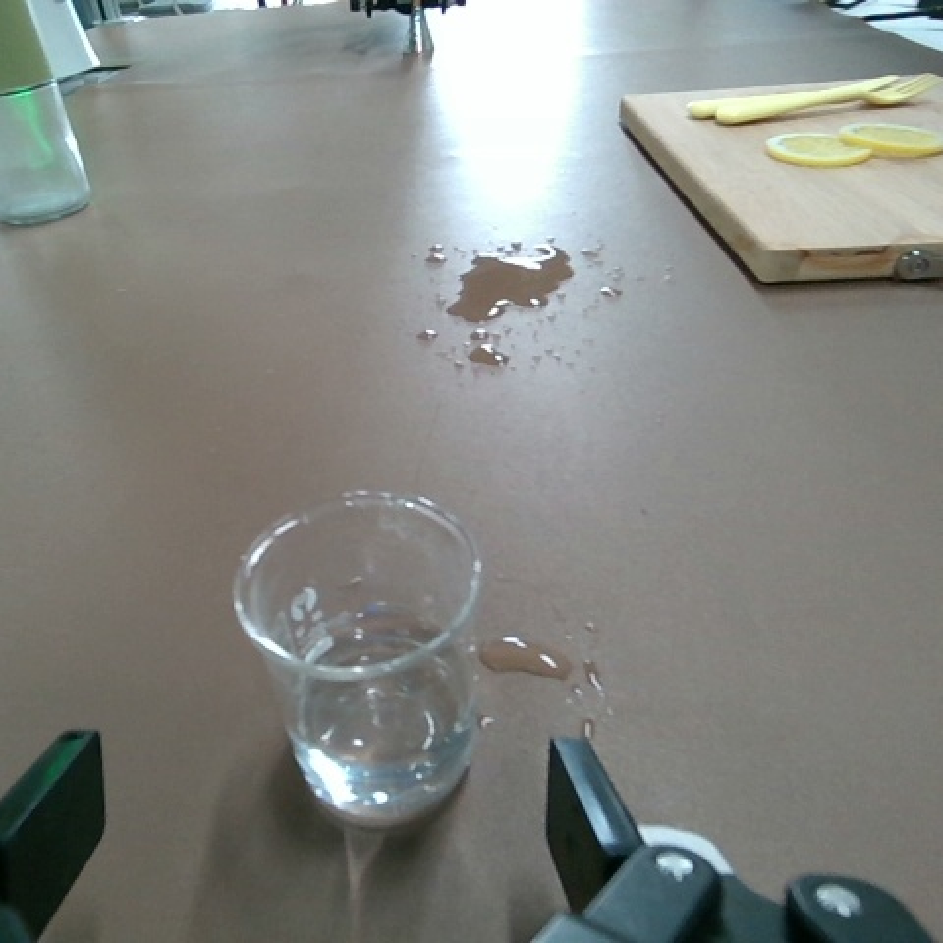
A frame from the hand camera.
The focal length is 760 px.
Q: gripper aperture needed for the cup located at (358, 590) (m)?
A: About 0.054 metres
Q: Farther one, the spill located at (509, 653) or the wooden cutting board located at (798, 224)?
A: The wooden cutting board
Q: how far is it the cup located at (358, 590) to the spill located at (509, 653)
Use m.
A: About 0.050 metres
